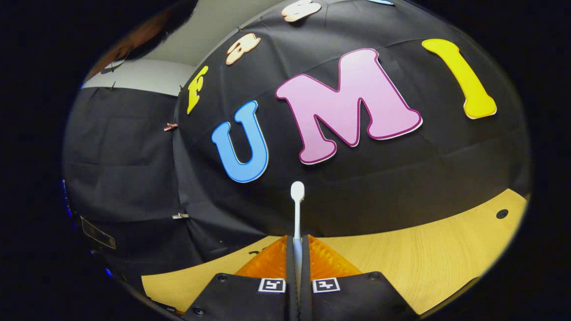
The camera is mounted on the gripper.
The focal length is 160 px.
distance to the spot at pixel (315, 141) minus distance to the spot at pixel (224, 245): -247mm.
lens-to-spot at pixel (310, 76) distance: 406mm.
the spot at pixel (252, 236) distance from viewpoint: 663mm.
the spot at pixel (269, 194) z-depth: 579mm.
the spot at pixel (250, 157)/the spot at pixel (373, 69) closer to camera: The spot at pixel (373, 69).
